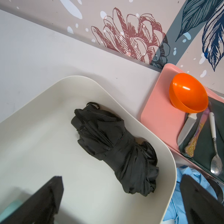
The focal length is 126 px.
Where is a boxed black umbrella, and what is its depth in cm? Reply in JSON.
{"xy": [115, 147], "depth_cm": 21.3}
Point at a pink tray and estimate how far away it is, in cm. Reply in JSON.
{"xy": [156, 114], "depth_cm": 34.1}
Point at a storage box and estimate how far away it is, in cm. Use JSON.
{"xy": [32, 136], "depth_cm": 23.6}
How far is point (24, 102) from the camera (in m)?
0.260
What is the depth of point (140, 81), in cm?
38.1
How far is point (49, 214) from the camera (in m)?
0.080
